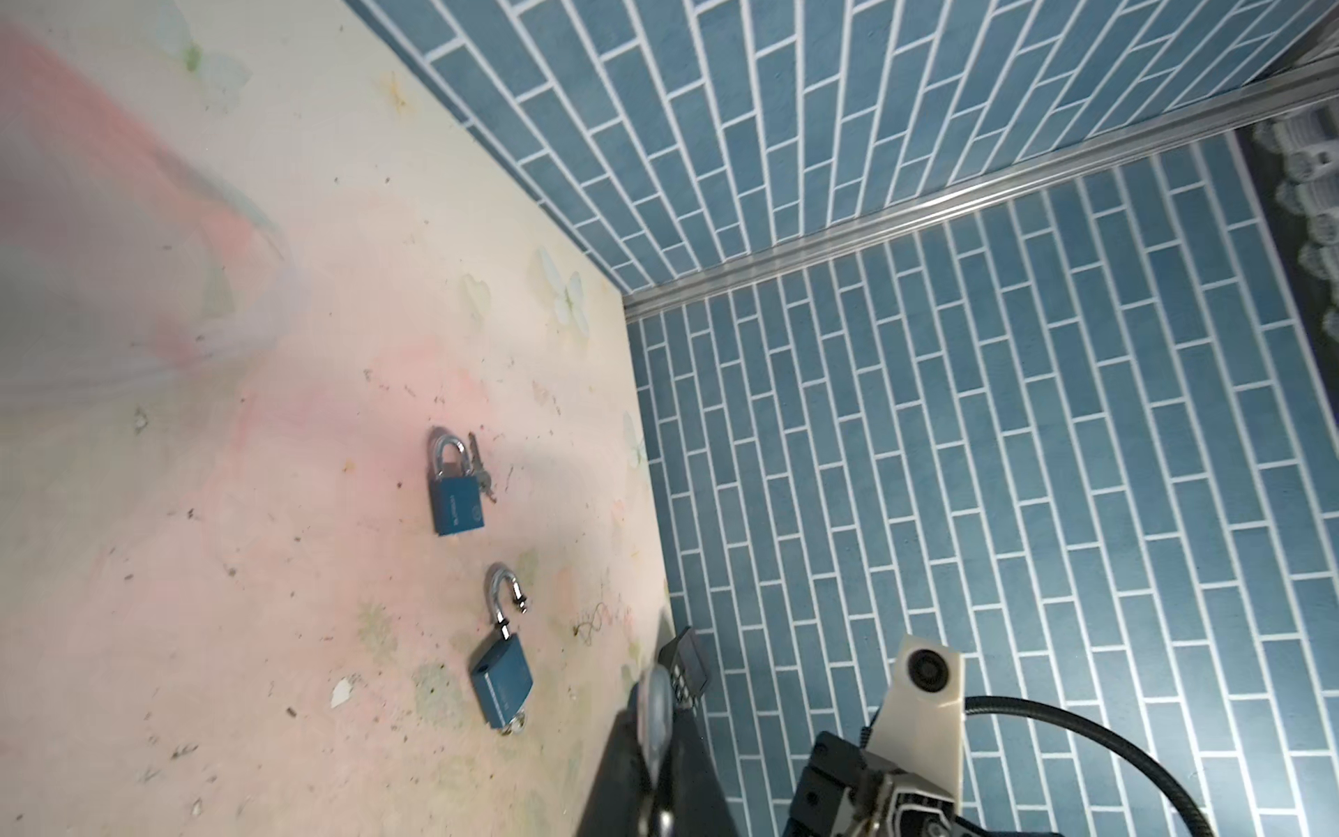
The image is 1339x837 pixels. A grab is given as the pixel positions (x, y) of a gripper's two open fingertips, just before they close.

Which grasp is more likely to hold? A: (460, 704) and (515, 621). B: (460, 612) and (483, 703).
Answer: A

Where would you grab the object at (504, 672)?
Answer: [[454, 724], [526, 633]]

